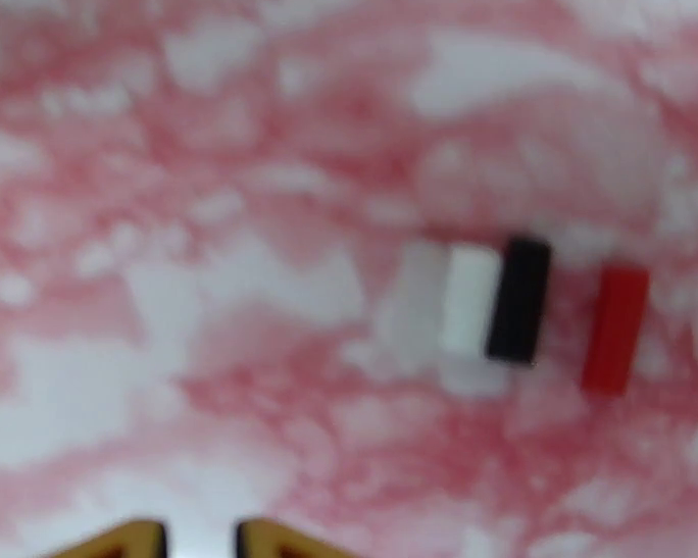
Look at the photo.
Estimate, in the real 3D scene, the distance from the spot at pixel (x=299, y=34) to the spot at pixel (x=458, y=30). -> 5.7 centimetres.
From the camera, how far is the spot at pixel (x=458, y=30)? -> 22.1 centimetres.
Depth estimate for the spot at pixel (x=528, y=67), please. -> 21.5 centimetres.
